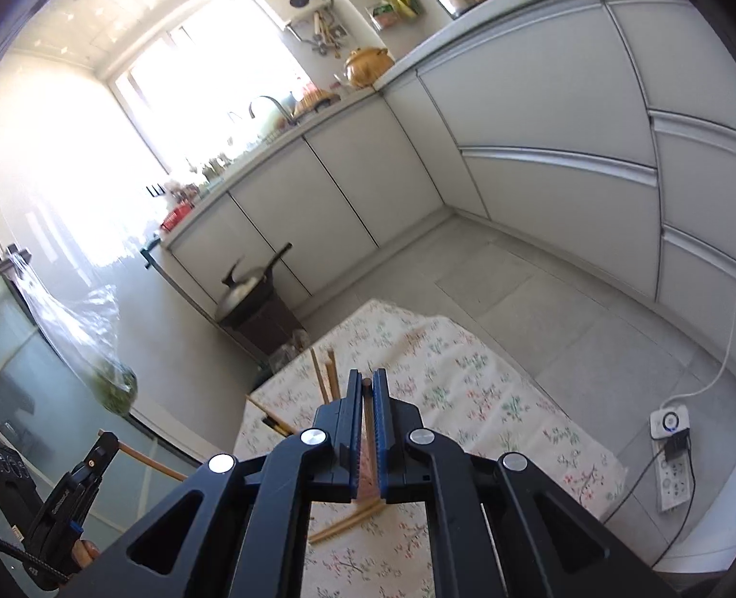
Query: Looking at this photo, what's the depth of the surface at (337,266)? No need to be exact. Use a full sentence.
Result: The camera sees the surface at (337,266) at a depth of 142 cm.
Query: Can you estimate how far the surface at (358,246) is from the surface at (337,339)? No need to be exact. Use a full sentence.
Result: The real-world distance between the surface at (337,339) and the surface at (358,246) is approximately 78 cm.
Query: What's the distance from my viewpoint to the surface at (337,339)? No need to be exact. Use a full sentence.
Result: The surface at (337,339) appears at a camera distance of 70 cm.
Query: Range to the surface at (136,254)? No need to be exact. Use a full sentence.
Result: Along the camera's viewing axis, the surface at (136,254) is 90 cm out.
